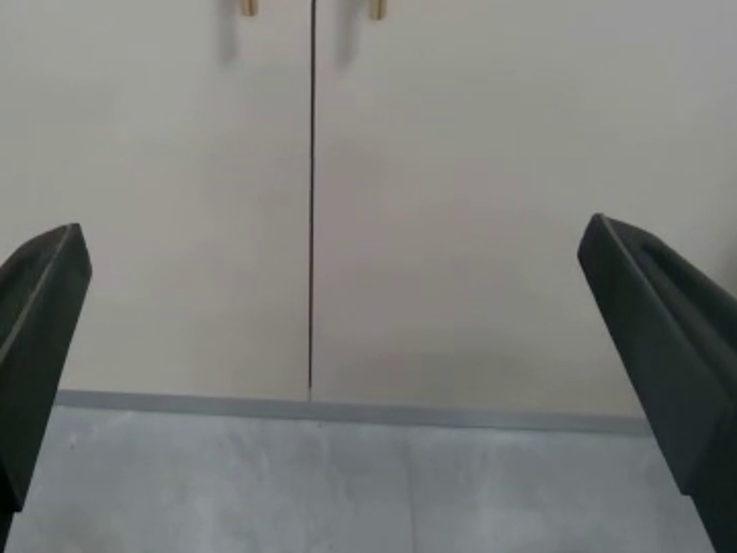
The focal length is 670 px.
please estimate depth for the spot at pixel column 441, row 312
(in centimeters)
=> It's 59.9cm away.
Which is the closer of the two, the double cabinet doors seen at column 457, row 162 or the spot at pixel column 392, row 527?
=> The double cabinet doors seen at column 457, row 162 is nearer.
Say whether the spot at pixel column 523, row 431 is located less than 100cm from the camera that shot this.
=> Yes
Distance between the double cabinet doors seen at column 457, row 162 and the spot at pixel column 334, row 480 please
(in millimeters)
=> Estimated: 407mm.
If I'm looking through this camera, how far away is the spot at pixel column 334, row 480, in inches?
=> I'd say 29.0in.
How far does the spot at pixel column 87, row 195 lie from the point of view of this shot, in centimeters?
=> 49.4cm or so.
